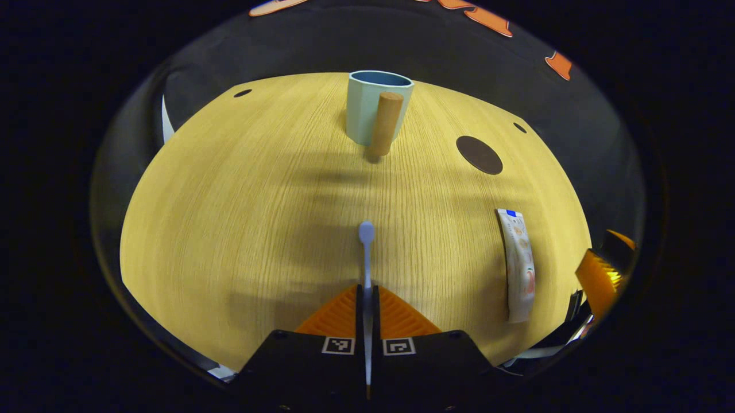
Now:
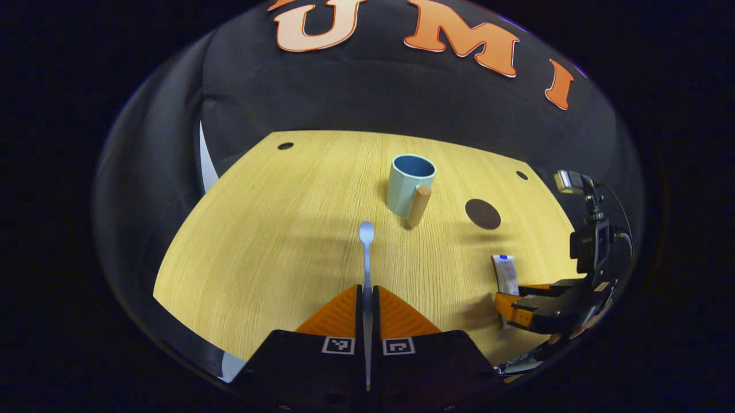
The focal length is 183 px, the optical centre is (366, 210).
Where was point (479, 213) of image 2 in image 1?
[475, 153]
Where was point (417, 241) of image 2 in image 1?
[387, 179]
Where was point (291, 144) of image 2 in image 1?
[250, 90]
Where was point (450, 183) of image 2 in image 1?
[436, 117]
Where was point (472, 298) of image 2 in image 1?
[470, 270]
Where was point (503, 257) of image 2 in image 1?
[510, 213]
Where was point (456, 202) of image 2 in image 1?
[445, 136]
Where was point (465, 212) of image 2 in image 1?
[457, 149]
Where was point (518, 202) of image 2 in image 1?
[519, 152]
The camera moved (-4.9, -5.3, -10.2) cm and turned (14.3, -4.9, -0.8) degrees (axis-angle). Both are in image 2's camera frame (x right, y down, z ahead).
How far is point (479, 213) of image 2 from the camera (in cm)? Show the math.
Match in image 1: (475, 153)
Lens distortion: too large to triangulate
Estimated depth ≈ 37.8 cm
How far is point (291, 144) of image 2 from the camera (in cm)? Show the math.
Match in image 1: (250, 90)
Lens distortion: too large to triangulate
Estimated depth ≈ 58.6 cm
